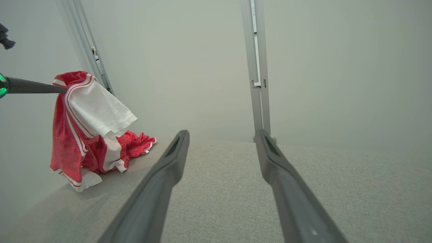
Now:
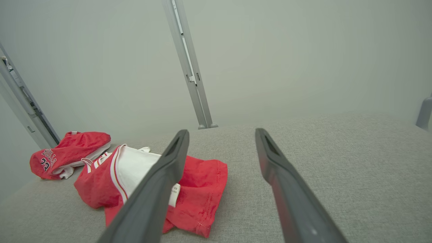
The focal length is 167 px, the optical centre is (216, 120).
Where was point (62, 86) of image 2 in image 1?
[135, 77]
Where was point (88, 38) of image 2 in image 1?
[163, 36]
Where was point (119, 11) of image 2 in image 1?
[196, 11]
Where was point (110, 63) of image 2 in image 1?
[179, 61]
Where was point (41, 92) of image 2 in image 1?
[117, 81]
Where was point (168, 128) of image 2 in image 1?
[222, 131]
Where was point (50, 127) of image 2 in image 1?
hidden
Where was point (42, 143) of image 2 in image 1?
hidden
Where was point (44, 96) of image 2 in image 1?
[119, 84]
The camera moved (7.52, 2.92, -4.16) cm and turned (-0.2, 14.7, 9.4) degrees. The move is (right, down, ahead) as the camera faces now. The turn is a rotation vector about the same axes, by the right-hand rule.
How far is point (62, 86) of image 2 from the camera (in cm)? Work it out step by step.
In image 1: (135, 77)
Lens distortion: too large to triangulate
Depth by eye ≈ 90.2 cm
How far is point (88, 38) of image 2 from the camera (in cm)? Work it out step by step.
In image 1: (163, 36)
Lens distortion: small
With the camera's turn undone = (163, 36) rotated by (0.2, -14.7, -9.4) degrees = (94, 38)
Shift in x = 94 - 88 = 6 px, too small to triangulate
Depth by eye ≈ 76.8 cm
